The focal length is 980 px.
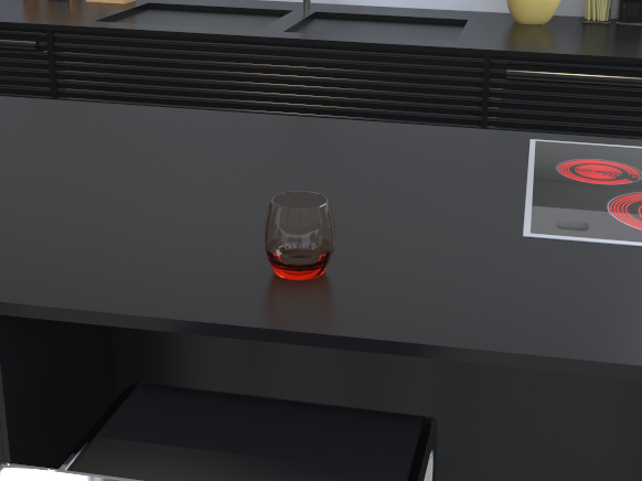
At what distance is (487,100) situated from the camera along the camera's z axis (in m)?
3.00

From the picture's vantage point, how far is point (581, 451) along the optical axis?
1.53 metres

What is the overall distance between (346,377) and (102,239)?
44 centimetres

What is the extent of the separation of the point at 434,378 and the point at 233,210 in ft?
1.37

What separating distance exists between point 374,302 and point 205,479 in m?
0.31

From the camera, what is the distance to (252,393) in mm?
1624

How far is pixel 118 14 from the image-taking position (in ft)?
11.5

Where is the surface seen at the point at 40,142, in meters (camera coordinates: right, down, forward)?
(-0.54, -0.19, 1.94)

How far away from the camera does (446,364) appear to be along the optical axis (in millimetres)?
1528

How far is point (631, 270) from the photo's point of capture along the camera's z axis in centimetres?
136

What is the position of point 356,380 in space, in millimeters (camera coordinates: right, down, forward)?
(58, 221, 1572)

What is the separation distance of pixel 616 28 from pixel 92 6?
1.91 meters

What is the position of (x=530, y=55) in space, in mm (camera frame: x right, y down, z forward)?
(638, -563, 2924)

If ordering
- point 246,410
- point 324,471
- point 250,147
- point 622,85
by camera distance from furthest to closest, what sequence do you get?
1. point 622,85
2. point 250,147
3. point 246,410
4. point 324,471

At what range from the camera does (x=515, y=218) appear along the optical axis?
61.3 inches

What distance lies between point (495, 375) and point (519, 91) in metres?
1.64

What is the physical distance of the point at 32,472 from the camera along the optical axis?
93cm

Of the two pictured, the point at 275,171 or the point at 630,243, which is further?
the point at 275,171

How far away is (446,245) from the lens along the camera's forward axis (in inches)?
57.1

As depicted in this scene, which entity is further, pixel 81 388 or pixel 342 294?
pixel 81 388

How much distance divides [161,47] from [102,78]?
242mm

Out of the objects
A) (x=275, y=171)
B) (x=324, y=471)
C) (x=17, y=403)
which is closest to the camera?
(x=324, y=471)

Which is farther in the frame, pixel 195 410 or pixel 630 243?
pixel 630 243
